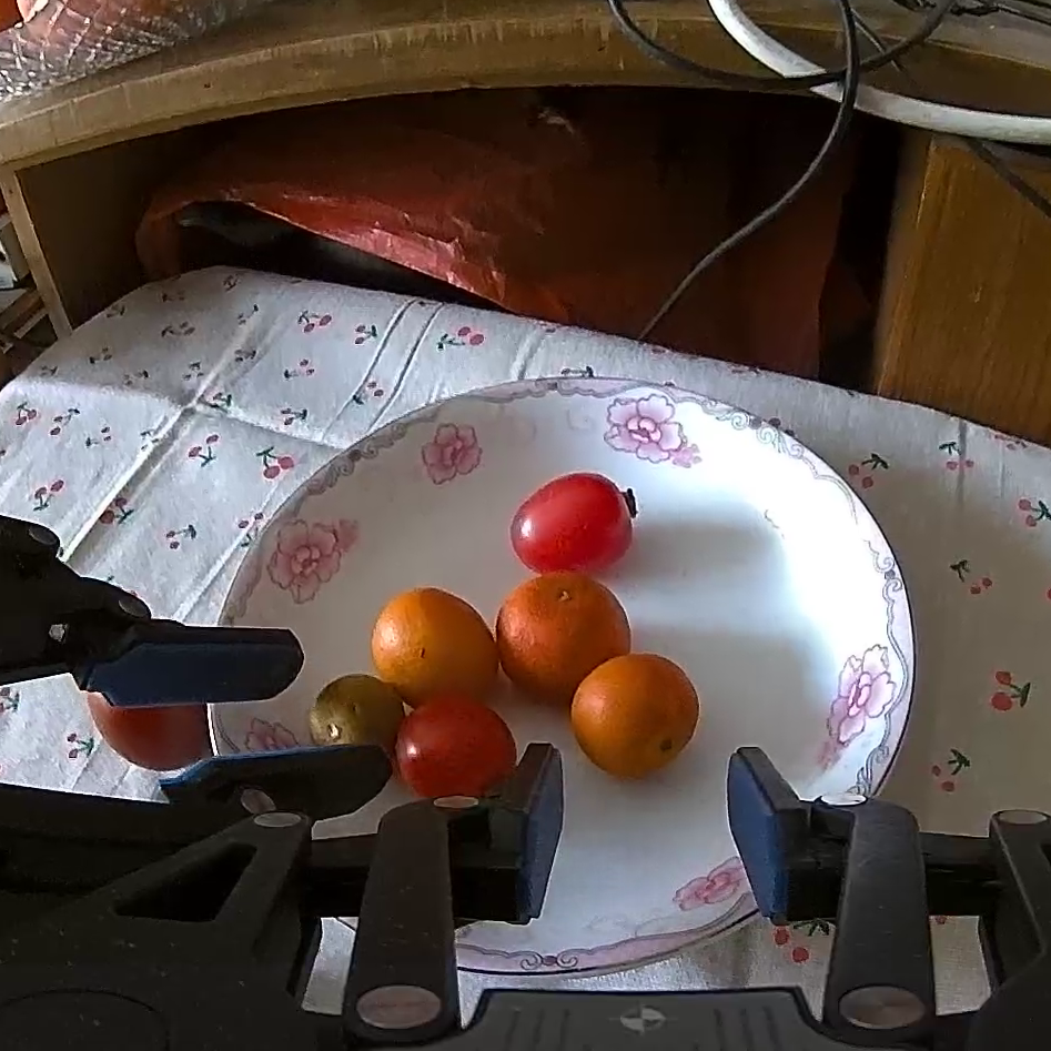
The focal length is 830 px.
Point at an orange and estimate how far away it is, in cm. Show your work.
Position in the image: (636, 714)
Opposite edges: (585, 755), (684, 673)
Size in the image = √((684 - 585)² + (755 - 673)²) = 129 px
Actual size ≈ 3.1 cm
Depth = focal length · actual size / size in the image = 830 · 3.1 / 129 = 19.9 cm
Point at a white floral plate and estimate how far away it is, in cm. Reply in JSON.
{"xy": [754, 561], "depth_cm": 24.3}
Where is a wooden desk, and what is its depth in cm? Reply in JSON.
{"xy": [444, 40], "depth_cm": 21.1}
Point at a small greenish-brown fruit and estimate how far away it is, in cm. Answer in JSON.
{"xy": [354, 710], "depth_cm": 18.9}
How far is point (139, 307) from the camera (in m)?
0.351
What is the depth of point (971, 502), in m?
0.260
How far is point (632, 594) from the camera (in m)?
0.241
